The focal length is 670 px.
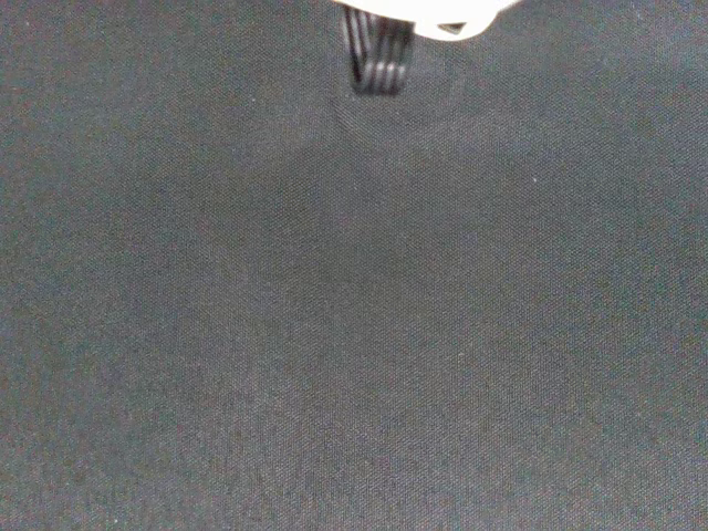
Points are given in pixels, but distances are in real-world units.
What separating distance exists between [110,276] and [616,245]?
15.3 cm

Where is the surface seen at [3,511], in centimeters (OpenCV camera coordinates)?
(-10.3, 7.2, 19.9)

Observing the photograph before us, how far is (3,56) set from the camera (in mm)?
212

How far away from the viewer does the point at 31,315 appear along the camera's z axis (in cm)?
20.5

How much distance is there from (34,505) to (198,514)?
48 millimetres

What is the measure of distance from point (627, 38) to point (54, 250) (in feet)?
0.61

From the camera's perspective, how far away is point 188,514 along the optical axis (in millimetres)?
197

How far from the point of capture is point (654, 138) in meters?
0.21

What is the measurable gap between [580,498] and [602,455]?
0.55 inches

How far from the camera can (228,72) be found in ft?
0.69

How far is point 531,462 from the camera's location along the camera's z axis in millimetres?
198

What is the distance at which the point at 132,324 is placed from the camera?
0.20 m

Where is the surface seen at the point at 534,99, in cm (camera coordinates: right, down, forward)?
(5.4, -5.1, 20.8)

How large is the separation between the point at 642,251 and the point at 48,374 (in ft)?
0.59

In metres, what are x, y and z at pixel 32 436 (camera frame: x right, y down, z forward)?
(-0.096, 0.050, 0.202)

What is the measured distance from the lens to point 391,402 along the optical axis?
0.20 m

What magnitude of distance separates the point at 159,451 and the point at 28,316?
5.7 cm

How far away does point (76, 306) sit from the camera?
0.674 feet
